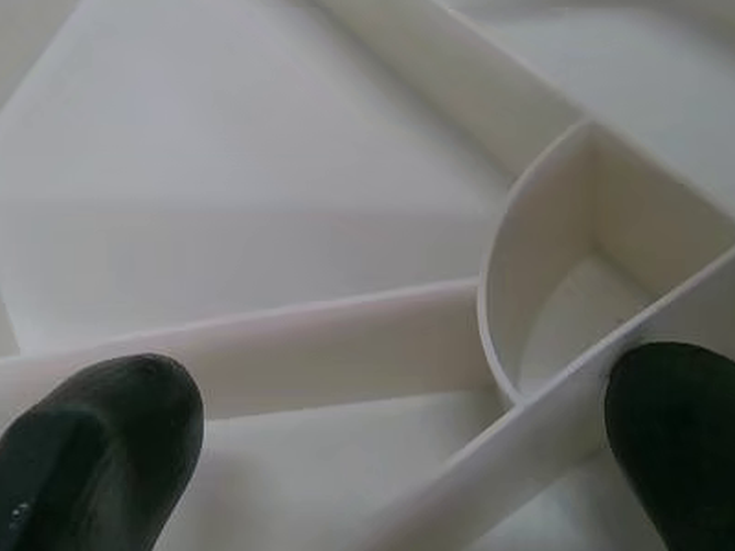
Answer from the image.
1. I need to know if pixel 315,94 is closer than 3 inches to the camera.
no
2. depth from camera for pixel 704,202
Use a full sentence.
Pixel 704,202 sits 3.9 inches from the camera.
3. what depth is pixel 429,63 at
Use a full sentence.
The depth of pixel 429,63 is 5.8 inches.
